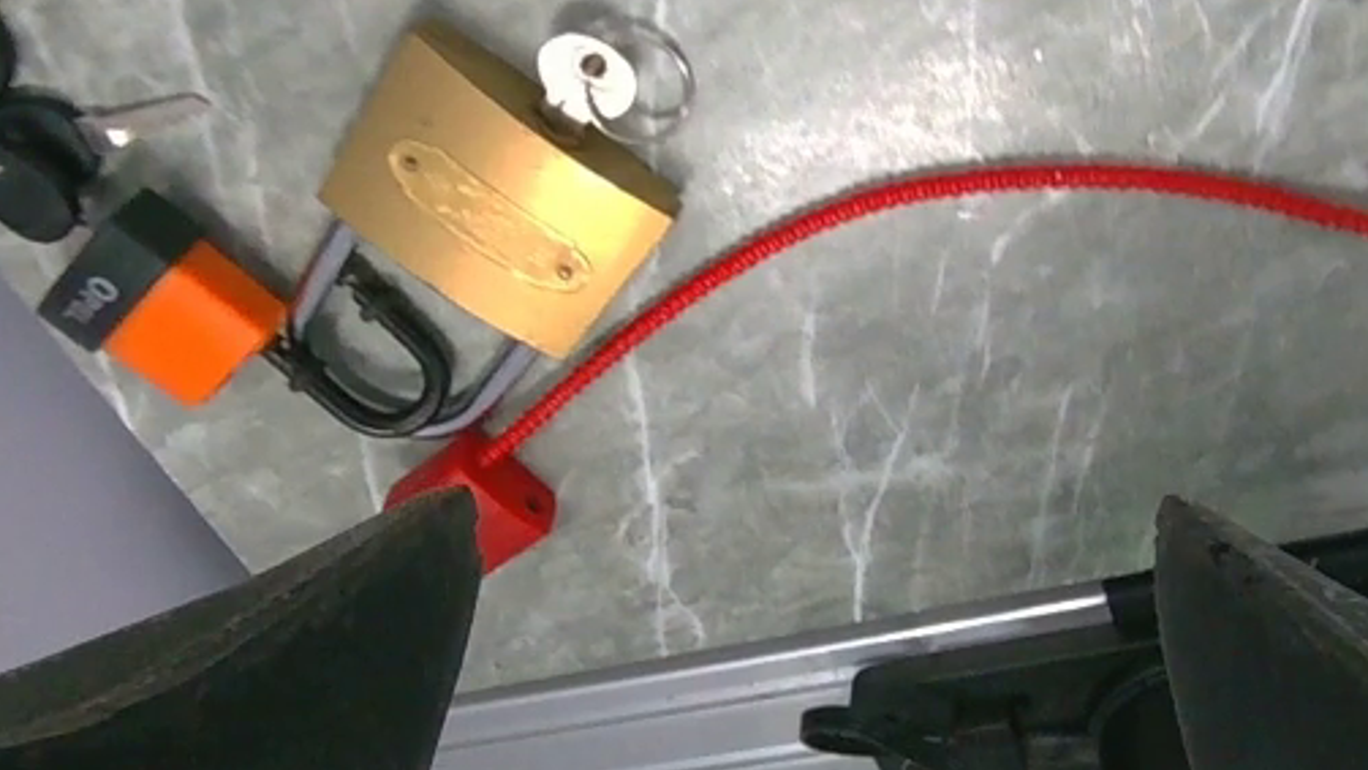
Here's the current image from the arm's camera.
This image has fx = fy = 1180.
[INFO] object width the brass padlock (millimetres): 66
